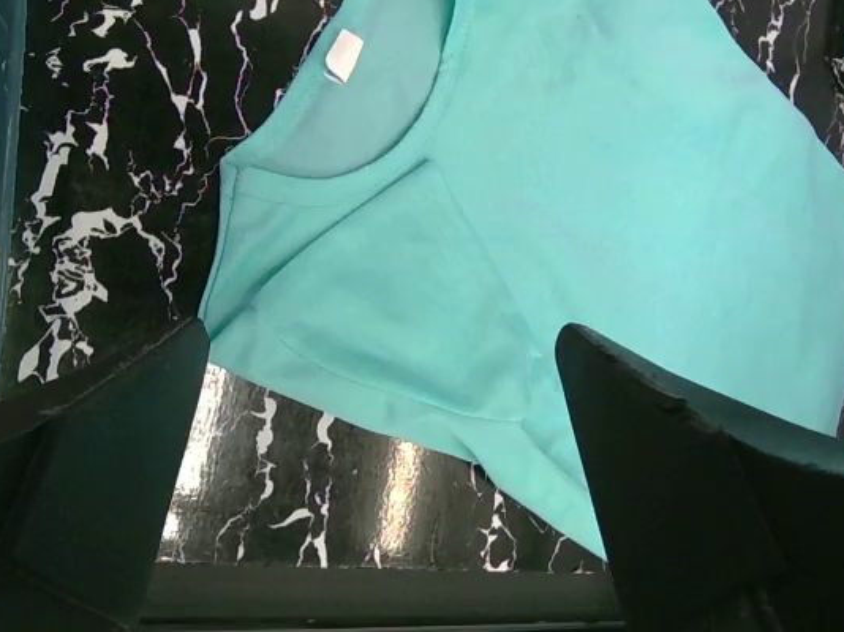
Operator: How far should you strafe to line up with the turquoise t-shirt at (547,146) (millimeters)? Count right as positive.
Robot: 105
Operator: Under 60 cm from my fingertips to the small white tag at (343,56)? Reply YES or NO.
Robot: YES
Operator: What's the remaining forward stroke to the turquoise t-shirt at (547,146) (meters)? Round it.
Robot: 0.24
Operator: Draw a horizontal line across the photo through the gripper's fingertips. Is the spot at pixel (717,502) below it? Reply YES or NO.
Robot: YES
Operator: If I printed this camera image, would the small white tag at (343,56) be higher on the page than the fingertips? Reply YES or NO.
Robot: YES
